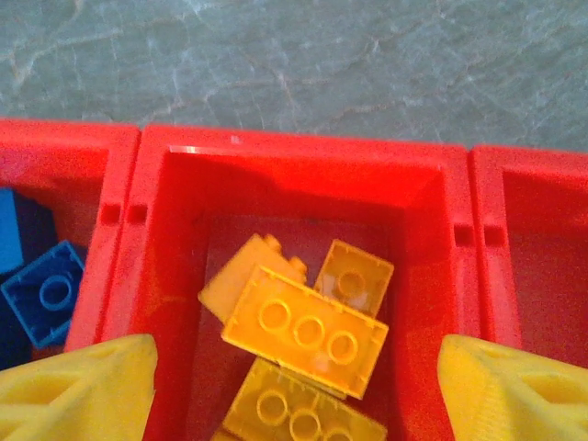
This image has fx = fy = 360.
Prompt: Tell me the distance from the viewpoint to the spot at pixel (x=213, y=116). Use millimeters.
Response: 221 millimeters.

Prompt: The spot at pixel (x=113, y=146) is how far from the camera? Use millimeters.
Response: 129 millimeters.

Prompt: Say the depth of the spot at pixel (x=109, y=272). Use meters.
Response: 0.116 meters.

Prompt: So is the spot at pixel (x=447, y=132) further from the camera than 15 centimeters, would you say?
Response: Yes.

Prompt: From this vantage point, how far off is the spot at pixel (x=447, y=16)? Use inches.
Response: 9.7 inches.

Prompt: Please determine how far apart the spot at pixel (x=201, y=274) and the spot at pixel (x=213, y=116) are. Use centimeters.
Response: 9.9 centimeters.

